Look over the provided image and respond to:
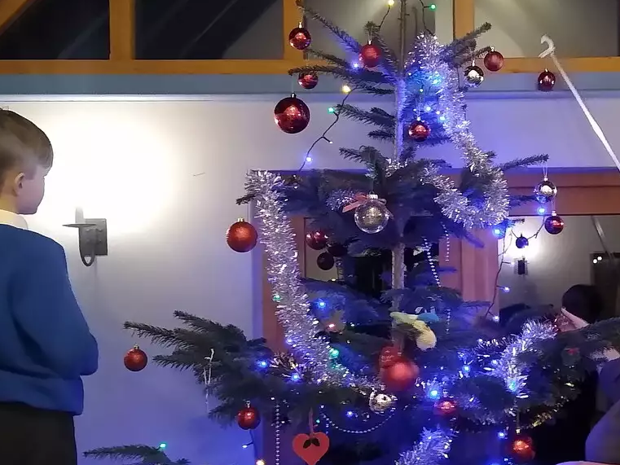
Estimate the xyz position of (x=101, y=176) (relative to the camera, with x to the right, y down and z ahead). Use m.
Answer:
(-0.76, -0.21, 3.46)

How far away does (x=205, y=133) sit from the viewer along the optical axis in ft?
11.2

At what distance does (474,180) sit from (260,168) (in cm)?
137

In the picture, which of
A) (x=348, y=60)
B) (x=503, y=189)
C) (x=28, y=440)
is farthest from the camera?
(x=348, y=60)

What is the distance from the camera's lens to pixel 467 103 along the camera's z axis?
3.28 metres

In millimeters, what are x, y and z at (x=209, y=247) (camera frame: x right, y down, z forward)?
(-365, 61, 3384)

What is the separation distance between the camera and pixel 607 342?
2204 mm

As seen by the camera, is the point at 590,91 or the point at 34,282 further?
the point at 590,91

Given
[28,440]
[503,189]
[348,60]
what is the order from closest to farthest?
[28,440] < [503,189] < [348,60]

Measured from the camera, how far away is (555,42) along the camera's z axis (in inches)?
136

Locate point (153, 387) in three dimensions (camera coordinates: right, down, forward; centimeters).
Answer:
(-57, 58, 338)

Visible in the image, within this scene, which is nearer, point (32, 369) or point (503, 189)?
point (32, 369)

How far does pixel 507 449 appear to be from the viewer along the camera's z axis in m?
2.24

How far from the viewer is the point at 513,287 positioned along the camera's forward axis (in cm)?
331

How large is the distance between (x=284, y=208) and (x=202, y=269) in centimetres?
122

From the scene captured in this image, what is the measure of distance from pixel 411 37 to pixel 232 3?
73cm

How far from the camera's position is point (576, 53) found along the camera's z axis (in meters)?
3.43

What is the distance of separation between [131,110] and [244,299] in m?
0.83

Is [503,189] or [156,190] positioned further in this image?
[156,190]

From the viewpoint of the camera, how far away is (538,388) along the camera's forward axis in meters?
2.17

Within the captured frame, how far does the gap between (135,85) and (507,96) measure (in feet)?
4.64

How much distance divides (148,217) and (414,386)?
1.65m

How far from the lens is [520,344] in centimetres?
215
